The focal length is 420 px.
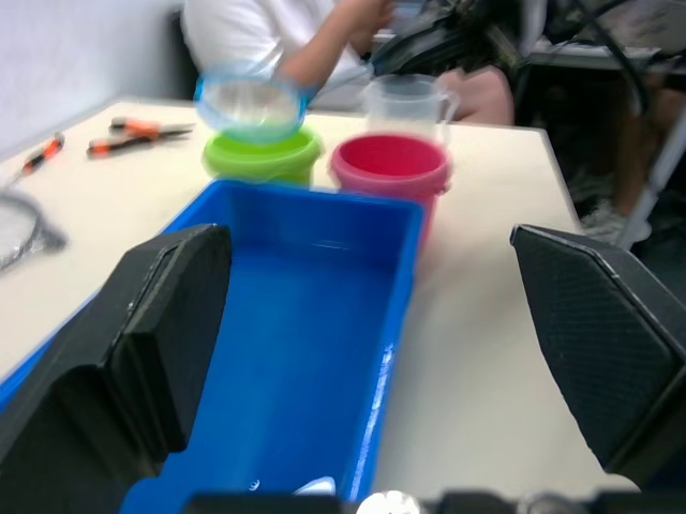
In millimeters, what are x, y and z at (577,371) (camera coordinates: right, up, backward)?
(43, -21, -74)

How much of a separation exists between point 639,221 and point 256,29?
4.140 ft

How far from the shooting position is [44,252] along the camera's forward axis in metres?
0.412

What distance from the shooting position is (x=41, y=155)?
0.581m

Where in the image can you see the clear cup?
(407, 102)

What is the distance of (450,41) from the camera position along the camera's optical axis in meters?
0.316

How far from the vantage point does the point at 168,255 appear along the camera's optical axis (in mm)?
70

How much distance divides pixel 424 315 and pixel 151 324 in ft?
0.981

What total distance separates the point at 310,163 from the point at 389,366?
0.735ft

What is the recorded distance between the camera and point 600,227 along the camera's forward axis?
1.405 m

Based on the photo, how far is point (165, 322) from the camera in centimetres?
6.0

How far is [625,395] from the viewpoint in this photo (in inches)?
2.45

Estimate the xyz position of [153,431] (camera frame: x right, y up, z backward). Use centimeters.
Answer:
(-2.9, -2.7, -6.4)

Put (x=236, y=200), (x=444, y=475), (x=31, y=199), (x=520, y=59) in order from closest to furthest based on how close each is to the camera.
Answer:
(x=444, y=475) < (x=520, y=59) < (x=236, y=200) < (x=31, y=199)

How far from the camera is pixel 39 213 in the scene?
459 mm

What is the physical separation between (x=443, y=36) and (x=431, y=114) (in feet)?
0.290

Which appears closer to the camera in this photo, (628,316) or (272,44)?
(628,316)

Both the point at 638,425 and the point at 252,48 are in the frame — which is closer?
the point at 638,425
